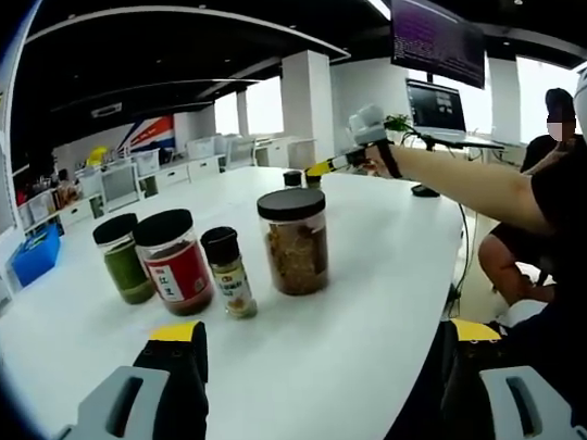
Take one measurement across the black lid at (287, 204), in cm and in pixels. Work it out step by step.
Actual span ≈ 7.7 cm
Endpoints: (258, 207), (325, 201)
Apparent span = √((325 − 258)² + (207 − 201)²) = 67 px
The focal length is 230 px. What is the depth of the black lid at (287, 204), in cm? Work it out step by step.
Distance from the camera = focal length × actual span / apparent span = 230 × 7.7 / 67 = 26.4 cm
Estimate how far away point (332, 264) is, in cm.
35.4
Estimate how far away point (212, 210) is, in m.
0.628
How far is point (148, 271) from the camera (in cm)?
21.7
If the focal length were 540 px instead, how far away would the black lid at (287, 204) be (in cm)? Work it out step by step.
Distance from the camera = focal length × actual span / apparent span = 540 × 7.7 / 67 = 62.1 cm
